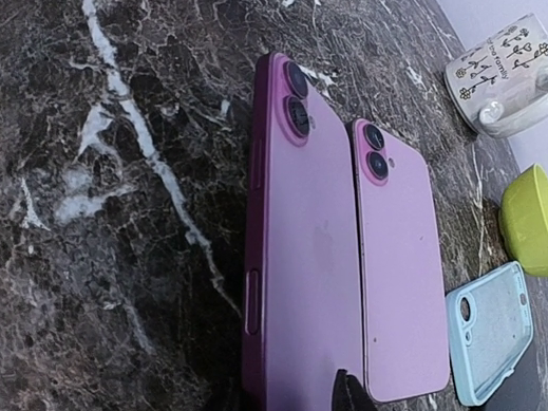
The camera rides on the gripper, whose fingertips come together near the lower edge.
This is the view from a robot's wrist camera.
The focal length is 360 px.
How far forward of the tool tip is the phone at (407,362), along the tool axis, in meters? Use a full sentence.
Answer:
The remaining forward travel before the fingers are even with the phone at (407,362) is 0.045 m.
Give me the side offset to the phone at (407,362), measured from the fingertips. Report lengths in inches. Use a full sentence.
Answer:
In the left-right direction, the phone at (407,362) is displaced from the claw by 2.2 in to the right.
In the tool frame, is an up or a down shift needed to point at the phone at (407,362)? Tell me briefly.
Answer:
The gripper should go down.
